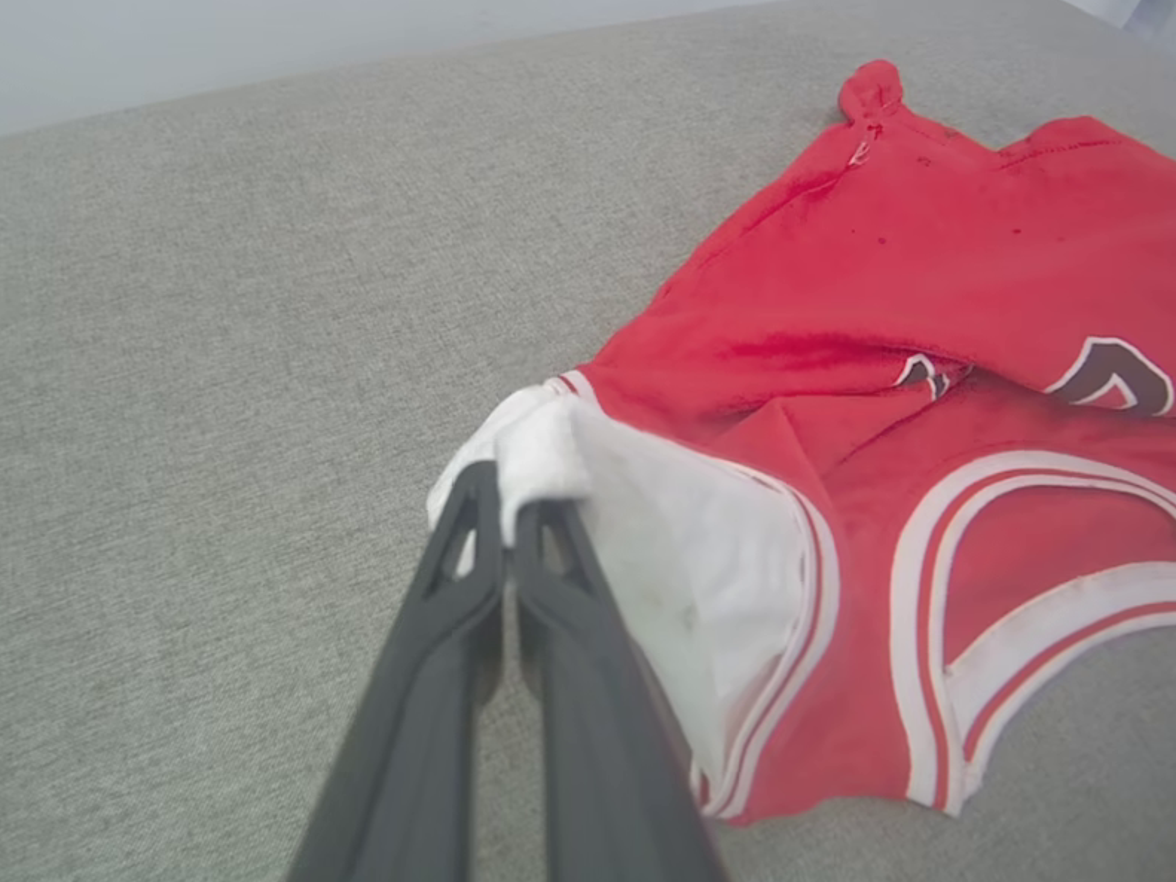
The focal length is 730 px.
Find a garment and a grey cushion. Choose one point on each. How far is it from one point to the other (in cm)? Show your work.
Garment: at (928, 463), depth ≈ 24.9 cm
Grey cushion: at (49, 385), depth ≈ 25.0 cm
Gap across the image ≈ 30.5 cm
Depth gap = 25.0 - 24.9 = 0.1 cm
Straight-line distance = √(gap across the image² + depth gap²) = √(30.5² + 0.1²) = 30.5 cm
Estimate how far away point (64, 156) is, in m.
0.340
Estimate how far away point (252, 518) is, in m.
0.224
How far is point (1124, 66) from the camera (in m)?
0.473
